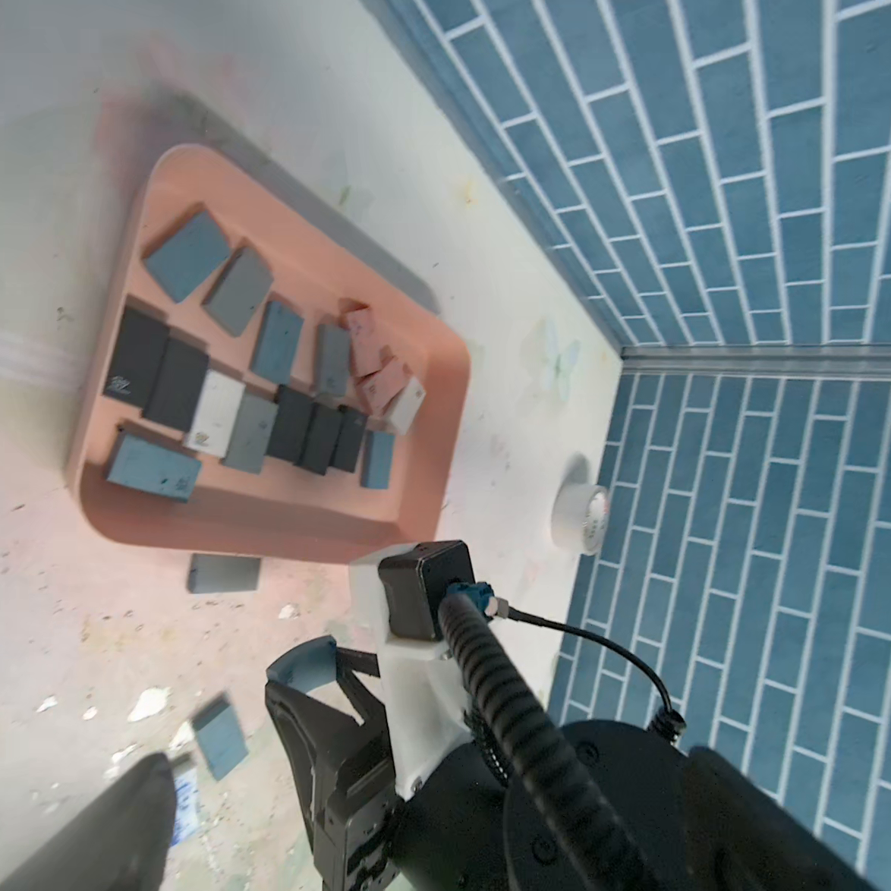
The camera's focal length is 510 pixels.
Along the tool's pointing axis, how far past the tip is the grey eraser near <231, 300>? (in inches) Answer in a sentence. Ignoring sideways offset, the grey eraser near <231, 300> is ahead of the fingertips along the tool axis by 9.8 in.
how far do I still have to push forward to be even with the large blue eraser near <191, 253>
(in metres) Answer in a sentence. Along the gripper's pointing direction, the large blue eraser near <191, 253> lies ahead of the fingertips by 0.238 m.
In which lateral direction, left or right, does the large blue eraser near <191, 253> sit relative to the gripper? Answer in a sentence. In this image, the large blue eraser near <191, 253> sits on the gripper's left.
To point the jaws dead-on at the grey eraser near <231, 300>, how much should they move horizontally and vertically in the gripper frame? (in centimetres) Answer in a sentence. Aligning the claw with the grey eraser near <231, 300> in the gripper's frame takes 11.4 cm left and 3.5 cm up.
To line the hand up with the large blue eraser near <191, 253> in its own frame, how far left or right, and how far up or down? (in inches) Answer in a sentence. In the gripper's frame, pointing the fingers straight at the large blue eraser near <191, 253> calls for a shift of 5.0 in left and 2.4 in up.
